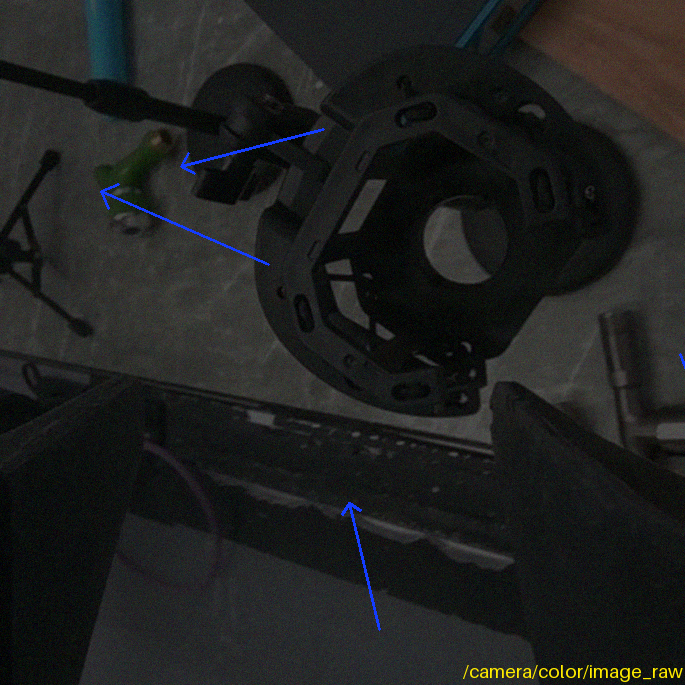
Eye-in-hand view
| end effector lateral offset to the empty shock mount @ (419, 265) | right 1.3 inches |
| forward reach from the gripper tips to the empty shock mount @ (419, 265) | 3.2 inches |
